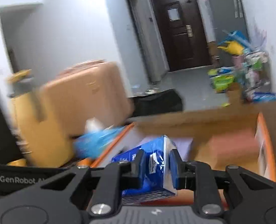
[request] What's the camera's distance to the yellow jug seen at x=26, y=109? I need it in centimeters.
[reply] Around 46.4 cm.
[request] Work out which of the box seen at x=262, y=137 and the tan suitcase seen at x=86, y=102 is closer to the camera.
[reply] The box.
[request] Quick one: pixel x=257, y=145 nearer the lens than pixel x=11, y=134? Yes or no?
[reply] Yes.
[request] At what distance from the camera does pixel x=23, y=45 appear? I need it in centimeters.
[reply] Around 336.3 cm.
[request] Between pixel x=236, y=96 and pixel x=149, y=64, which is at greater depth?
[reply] Pixel x=149, y=64.
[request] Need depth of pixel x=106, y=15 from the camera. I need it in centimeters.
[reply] Around 252.4 cm.
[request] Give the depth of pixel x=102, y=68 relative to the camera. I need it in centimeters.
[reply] Around 56.6 cm.
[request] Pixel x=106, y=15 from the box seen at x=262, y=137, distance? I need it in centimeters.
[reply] Around 276.5 cm.
